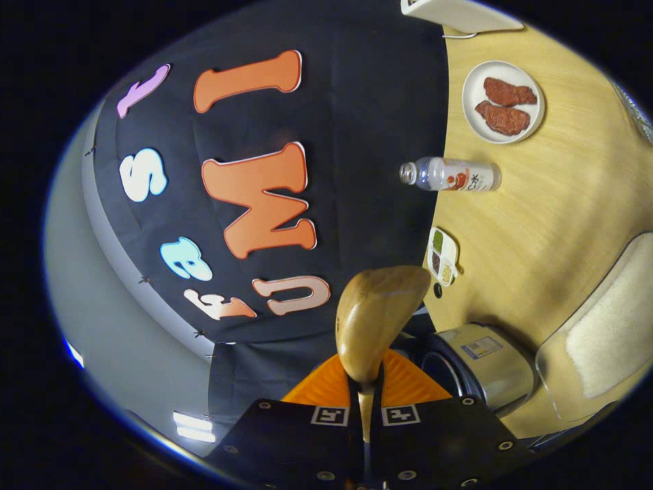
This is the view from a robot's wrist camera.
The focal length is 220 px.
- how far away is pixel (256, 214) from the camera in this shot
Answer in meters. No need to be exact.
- Roughly 0.63 m
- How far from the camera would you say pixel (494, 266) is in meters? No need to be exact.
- Roughly 0.35 m
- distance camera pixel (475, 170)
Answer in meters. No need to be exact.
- Roughly 0.28 m
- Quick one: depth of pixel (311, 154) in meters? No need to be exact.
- Roughly 0.53 m
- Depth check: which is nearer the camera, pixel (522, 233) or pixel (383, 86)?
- Pixel (522, 233)
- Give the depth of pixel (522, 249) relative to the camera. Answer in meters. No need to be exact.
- Roughly 0.26 m
